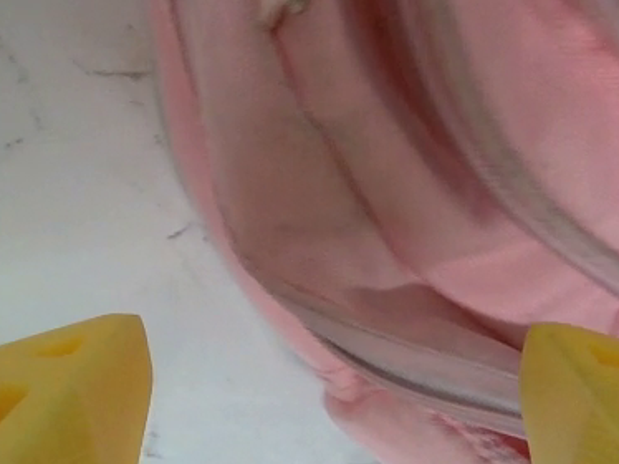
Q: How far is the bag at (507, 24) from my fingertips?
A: 2.6 in
